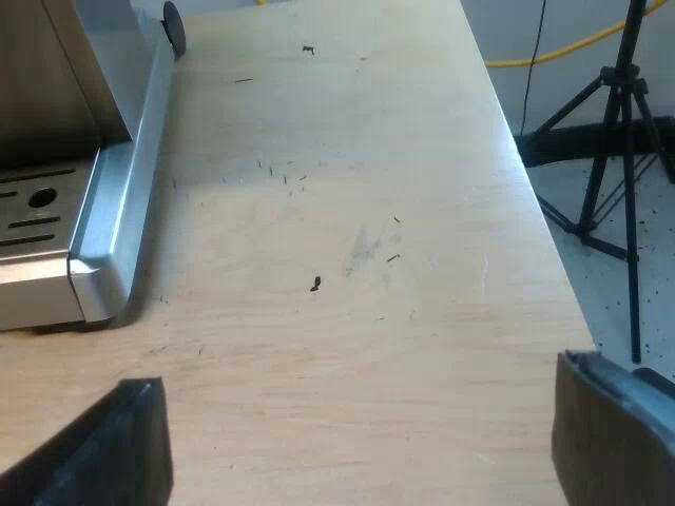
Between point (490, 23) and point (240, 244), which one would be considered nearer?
point (240, 244)

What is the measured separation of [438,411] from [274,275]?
14.9cm

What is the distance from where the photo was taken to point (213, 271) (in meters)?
0.448

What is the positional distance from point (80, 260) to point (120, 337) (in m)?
0.059

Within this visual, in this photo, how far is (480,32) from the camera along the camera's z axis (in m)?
1.208

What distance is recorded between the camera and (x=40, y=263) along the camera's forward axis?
0.390 m

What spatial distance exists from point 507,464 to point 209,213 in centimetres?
28.0

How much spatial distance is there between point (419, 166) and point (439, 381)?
7.54 inches

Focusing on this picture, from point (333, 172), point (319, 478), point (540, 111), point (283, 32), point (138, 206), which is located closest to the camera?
point (319, 478)

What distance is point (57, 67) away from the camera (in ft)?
1.399

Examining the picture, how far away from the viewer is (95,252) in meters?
0.395

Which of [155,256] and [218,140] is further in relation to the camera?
[218,140]

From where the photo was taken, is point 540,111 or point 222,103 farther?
point 540,111

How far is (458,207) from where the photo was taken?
1.523 feet

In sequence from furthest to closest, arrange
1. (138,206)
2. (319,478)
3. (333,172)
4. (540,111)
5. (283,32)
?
1. (540,111)
2. (283,32)
3. (333,172)
4. (138,206)
5. (319,478)

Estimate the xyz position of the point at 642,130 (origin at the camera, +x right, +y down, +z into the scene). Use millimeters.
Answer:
(637, -290, 1400)

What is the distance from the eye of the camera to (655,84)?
1.386 meters

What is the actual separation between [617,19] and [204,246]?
1.068m

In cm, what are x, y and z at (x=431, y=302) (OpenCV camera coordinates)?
(5.4, 2.4, 41.0)

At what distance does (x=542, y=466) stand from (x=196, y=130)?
39.1cm

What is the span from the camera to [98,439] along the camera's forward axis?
0.080 meters

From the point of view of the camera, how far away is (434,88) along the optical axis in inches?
22.19

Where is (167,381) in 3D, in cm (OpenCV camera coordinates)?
(-10.9, 7.1, 39.2)
